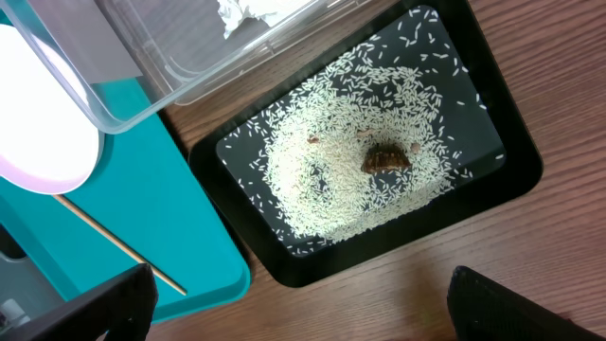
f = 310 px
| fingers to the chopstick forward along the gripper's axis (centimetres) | 26 |
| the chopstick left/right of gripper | left |
